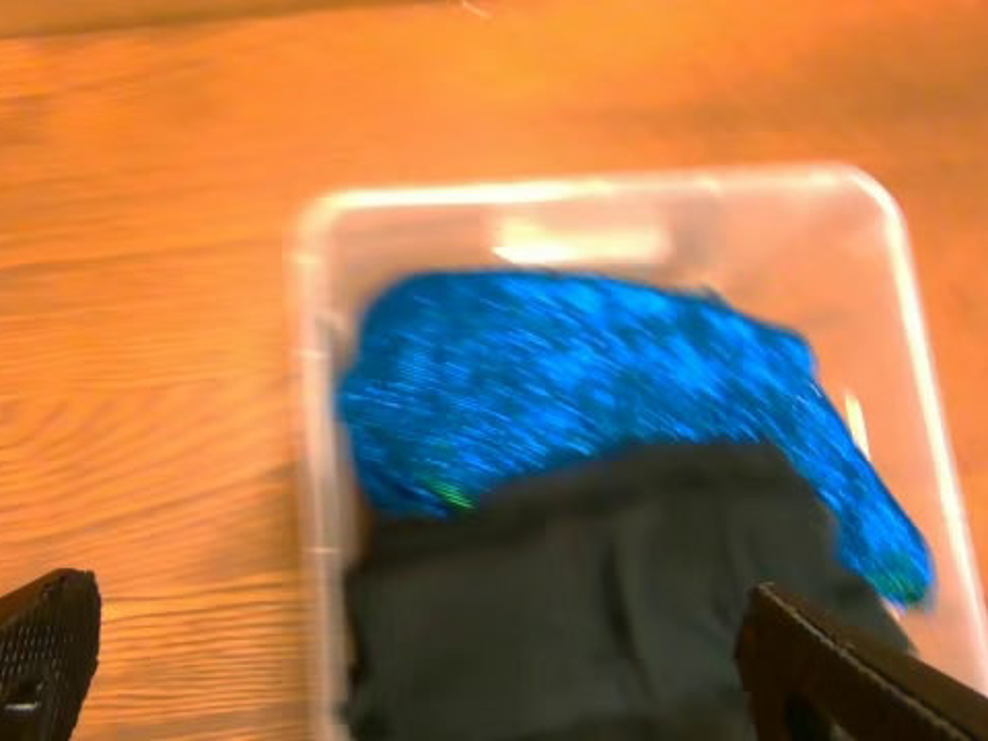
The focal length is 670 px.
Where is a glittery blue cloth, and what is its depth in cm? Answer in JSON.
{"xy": [525, 371], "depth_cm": 29.7}
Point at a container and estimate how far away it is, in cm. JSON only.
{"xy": [772, 235], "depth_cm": 33.8}
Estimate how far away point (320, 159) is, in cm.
44.7
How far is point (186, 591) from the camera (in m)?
0.391
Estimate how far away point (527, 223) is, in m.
0.328
